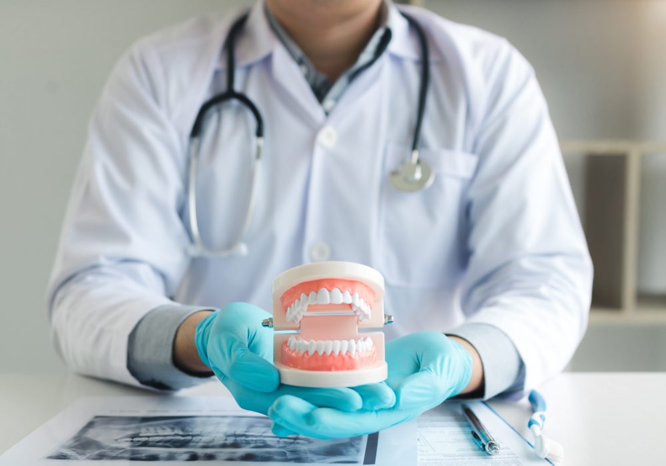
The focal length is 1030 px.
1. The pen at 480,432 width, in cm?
Around 1.3 cm, I'd say.
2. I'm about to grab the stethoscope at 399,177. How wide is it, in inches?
10.1 in
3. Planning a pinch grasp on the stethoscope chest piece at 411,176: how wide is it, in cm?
I'd put it at 4.6 cm.
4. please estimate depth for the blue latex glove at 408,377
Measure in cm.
Close to 77.8 cm.
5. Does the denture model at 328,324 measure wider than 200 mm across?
no
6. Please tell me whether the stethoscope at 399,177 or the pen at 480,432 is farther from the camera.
The stethoscope is farther.
